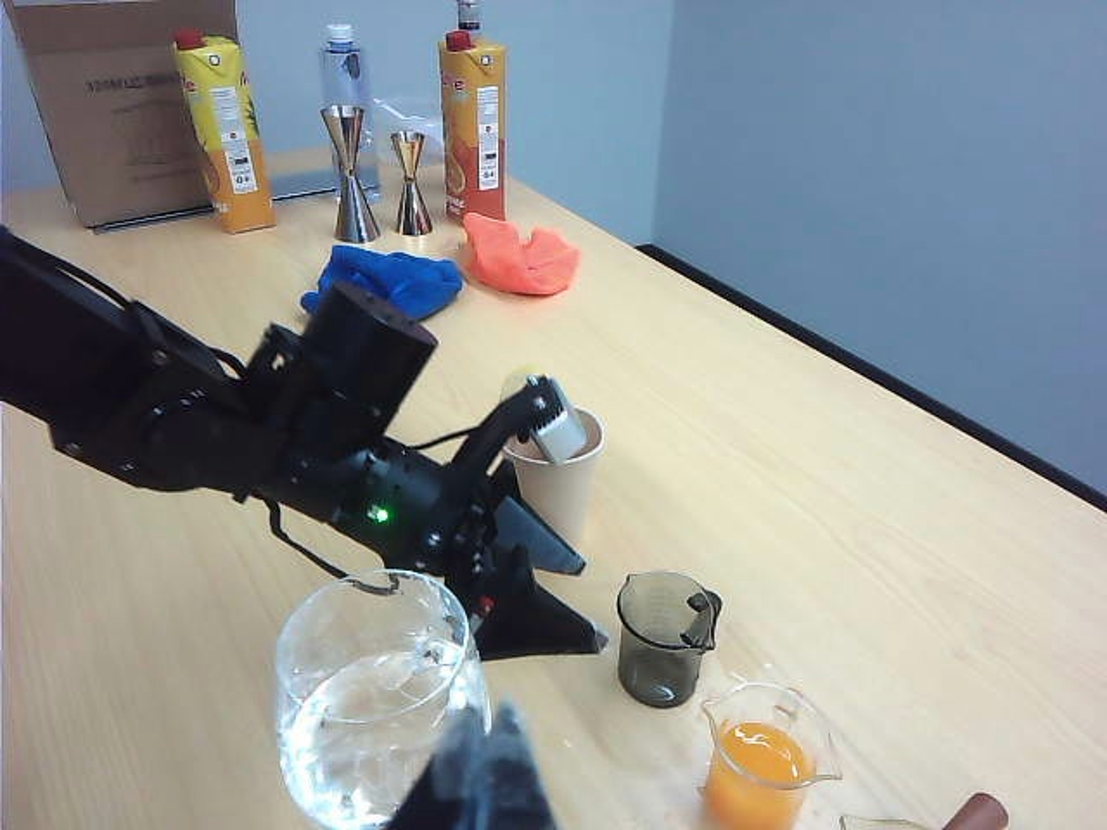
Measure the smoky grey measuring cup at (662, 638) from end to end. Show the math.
Real size ≈ 7.8 cm
Endpoints: (650, 704), (675, 573)
Size in the image = sqrt((675 - 650)^2 + (704 - 573)^2) = 133 px
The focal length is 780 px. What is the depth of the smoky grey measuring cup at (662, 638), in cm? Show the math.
Depth = focal length * real size / size in the image = 780 * 7.8 / 133 = 45.7 cm
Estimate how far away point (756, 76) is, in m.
2.226
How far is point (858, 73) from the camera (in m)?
1.936
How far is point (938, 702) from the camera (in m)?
0.485
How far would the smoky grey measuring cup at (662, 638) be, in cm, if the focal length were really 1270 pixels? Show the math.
Depth = focal length * real size / size in the image = 1270 * 7.8 / 133 = 74.5 cm
